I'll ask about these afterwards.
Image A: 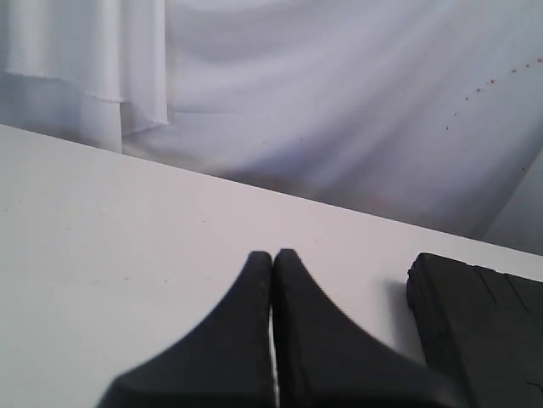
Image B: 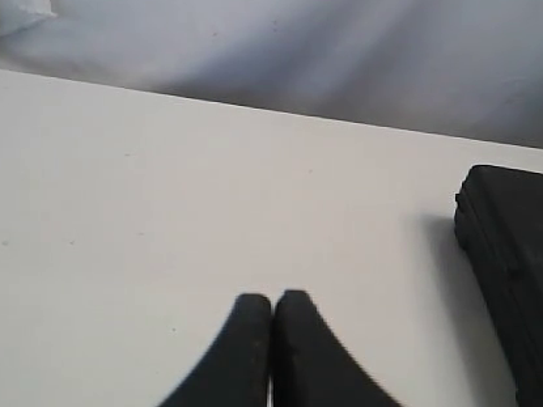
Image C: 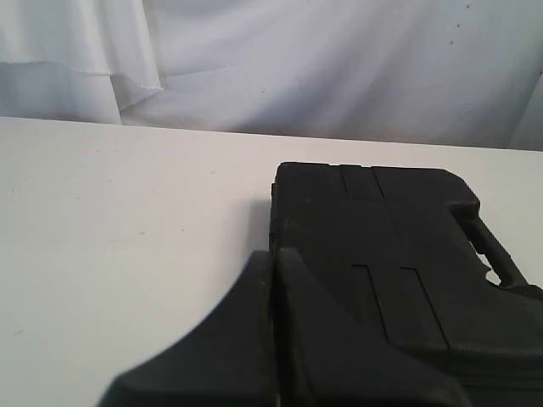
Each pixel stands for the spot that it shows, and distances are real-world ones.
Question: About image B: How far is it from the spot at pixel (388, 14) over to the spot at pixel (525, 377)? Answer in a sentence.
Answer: In the real scene, the spot at pixel (388, 14) and the spot at pixel (525, 377) are separated by 57.4 centimetres, point to point.

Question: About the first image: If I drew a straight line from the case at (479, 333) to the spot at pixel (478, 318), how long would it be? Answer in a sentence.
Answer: The vector from the case at (479, 333) to the spot at pixel (478, 318) has a length of 2.3 centimetres.

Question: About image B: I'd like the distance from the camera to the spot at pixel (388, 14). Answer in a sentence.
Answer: The camera is separated from the spot at pixel (388, 14) by 83.0 centimetres.

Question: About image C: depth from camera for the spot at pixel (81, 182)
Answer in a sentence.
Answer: The camera sees the spot at pixel (81, 182) at a depth of 54.4 centimetres.

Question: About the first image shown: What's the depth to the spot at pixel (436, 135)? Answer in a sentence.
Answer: The spot at pixel (436, 135) has a depth from the camera of 85.9 centimetres.

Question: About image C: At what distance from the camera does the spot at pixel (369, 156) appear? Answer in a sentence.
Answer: The spot at pixel (369, 156) lies at roughly 65.2 centimetres from the camera.

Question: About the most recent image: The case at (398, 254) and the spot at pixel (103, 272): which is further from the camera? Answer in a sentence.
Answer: Between the case at (398, 254) and the spot at pixel (103, 272), the more distant from the lens is the spot at pixel (103, 272).

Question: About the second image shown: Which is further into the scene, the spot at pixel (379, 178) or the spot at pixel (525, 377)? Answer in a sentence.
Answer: Comparing the spot at pixel (379, 178) with the spot at pixel (525, 377), the object at greater depth is the spot at pixel (379, 178).

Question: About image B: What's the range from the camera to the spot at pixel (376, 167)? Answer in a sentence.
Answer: The range from the camera to the spot at pixel (376, 167) is 62.0 centimetres.

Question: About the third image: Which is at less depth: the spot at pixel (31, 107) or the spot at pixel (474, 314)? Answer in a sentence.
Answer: Comparing the spot at pixel (31, 107) with the spot at pixel (474, 314), the nearer to the camera is the spot at pixel (474, 314).

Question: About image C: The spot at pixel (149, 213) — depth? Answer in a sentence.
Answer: The picture puts the spot at pixel (149, 213) at a depth of 48.7 centimetres.

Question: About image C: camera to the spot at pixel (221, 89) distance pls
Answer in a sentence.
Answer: By my estimate, the spot at pixel (221, 89) is 84.4 centimetres from the camera.

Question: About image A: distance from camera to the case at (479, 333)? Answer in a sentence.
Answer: The scene depth at the case at (479, 333) is 41.7 centimetres.

